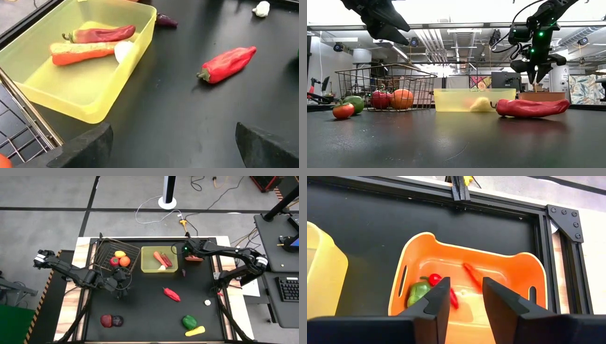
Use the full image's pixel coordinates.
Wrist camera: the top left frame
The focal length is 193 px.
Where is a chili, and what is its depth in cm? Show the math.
Pixel: (100, 33)
Edges: (63, 37), (133, 32)
Span in the image = √((133 − 63)² + (37 − 32)²) = 70 px
Physical span ≈ 13.9 cm
Depth = focal length × physical span / span in the image = 193 × 13.9 / 70 = 38.3 cm
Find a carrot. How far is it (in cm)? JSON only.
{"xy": [79, 54], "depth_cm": 35.8}
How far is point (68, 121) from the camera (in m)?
0.31
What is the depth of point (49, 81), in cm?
34.8
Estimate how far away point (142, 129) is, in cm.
30.2
